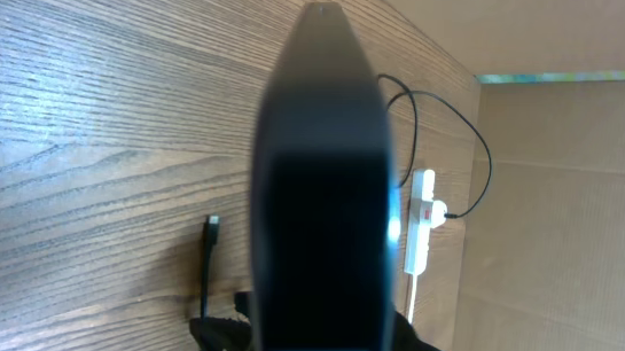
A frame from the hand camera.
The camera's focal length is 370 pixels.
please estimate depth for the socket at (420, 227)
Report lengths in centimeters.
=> 70.9 centimeters
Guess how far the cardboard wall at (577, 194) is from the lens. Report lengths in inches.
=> 34.1 inches
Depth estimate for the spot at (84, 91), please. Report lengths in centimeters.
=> 26.5 centimeters
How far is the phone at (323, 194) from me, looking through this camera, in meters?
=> 0.048 meters
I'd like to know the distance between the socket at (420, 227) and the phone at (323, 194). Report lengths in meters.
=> 0.699 meters
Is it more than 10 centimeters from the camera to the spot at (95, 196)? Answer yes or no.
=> yes
